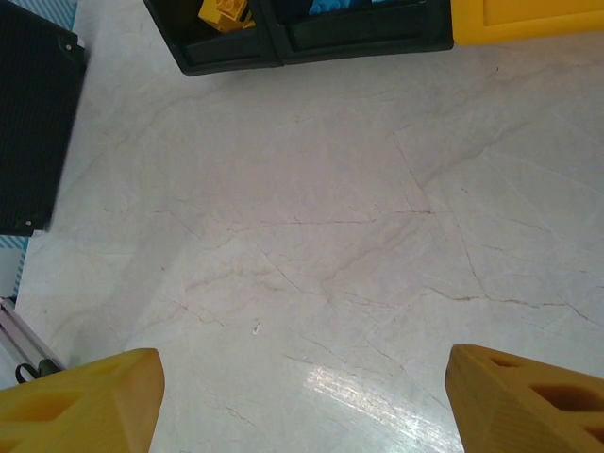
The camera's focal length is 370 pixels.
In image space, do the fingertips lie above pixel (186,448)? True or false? True
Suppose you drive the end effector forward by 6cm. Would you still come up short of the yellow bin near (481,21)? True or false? True
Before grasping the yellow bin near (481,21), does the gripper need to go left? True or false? False
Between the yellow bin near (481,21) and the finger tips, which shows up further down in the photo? The finger tips
